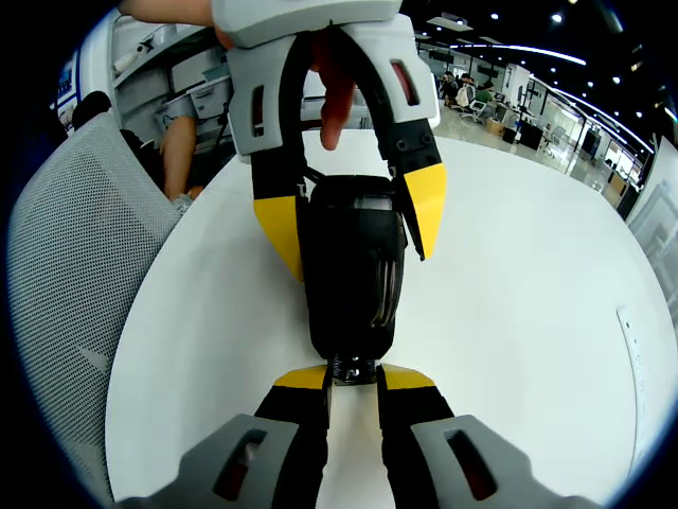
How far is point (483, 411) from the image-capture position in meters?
0.10

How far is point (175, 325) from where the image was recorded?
0.14 meters

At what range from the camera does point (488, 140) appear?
2.86 m

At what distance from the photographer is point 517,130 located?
2.90m

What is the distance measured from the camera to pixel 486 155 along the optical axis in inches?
14.19

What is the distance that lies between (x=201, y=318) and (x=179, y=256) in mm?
88

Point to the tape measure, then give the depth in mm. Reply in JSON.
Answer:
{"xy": [355, 266], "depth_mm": 87}

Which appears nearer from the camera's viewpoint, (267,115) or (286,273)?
(267,115)

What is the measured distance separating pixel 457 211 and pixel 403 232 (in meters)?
0.17

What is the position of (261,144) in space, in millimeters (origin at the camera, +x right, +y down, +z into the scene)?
(-40, -53, 88)

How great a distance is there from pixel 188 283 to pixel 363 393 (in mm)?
167

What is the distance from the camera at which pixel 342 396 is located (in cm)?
11.2

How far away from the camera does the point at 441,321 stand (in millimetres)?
143

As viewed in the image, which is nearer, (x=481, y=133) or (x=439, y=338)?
(x=439, y=338)

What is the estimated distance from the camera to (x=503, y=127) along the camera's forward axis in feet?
9.79

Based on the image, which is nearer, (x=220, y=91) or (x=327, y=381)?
(x=327, y=381)

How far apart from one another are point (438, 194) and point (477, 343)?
0.10 metres

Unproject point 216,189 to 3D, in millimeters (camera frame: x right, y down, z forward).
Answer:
(-183, -98, 265)
